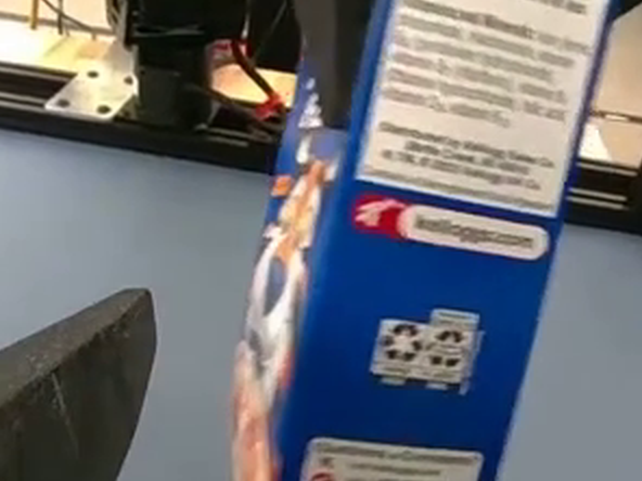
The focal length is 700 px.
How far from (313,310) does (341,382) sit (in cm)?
1.4

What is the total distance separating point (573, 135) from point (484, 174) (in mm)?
16

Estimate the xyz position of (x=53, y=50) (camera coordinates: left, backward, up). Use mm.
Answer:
(234, -612, 167)

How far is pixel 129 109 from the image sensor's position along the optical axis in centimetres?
51.0

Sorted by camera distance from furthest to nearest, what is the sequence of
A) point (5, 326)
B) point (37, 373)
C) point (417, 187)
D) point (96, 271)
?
1. point (96, 271)
2. point (5, 326)
3. point (417, 187)
4. point (37, 373)

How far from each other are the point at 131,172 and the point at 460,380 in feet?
1.305

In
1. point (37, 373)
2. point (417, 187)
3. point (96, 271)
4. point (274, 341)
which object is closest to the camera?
point (37, 373)

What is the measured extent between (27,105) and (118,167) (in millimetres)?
88

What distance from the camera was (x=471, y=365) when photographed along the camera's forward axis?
0.122 m

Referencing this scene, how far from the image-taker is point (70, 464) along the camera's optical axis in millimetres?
84

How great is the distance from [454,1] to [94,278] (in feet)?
1.086

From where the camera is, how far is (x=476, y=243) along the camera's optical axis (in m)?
0.116

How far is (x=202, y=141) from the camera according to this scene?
0.496 m

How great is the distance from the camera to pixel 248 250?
1.419ft

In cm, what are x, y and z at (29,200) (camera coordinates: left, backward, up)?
(18.3, -44.5, 2.6)

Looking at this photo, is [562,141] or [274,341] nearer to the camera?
[562,141]

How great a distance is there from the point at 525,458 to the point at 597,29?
0.269 meters

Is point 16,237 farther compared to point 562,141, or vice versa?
point 16,237

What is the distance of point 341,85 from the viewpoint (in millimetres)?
125

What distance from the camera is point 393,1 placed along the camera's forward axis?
0.106 meters

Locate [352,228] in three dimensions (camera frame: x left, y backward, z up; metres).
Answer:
(-0.005, -0.113, 0.002)

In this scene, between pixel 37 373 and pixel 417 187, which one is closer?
pixel 37 373

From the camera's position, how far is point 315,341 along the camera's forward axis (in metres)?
0.118
